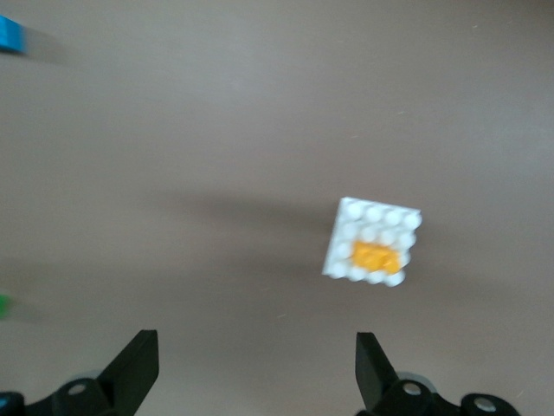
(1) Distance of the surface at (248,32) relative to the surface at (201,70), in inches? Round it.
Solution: approximately 3 inches
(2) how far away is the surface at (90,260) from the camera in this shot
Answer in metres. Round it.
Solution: approximately 0.50 metres
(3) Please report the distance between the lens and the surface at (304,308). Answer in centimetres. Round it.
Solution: approximately 56 centimetres
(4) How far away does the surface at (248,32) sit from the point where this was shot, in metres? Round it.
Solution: approximately 0.44 metres
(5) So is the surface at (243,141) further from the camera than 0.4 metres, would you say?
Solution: yes
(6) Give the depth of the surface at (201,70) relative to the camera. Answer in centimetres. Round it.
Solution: approximately 45 centimetres
